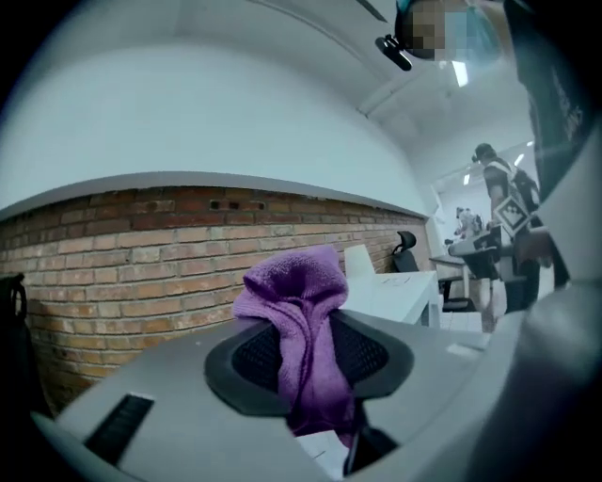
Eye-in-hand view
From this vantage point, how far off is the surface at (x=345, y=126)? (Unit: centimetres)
98.6 cm

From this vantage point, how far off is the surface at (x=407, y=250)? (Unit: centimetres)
119.8 cm

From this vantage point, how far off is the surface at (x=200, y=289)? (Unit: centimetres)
42.0 cm

